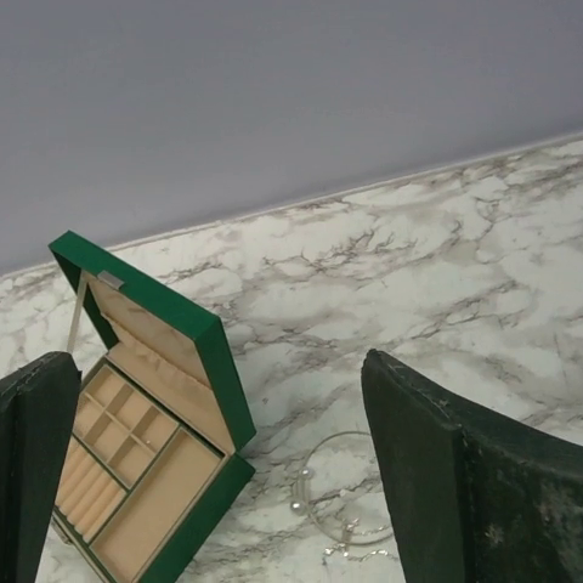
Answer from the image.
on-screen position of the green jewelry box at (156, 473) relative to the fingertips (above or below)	below
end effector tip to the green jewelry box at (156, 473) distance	0.447 m
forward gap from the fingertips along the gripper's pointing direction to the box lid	0.162 m
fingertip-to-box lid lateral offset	0.030 m left
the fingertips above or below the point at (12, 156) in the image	below
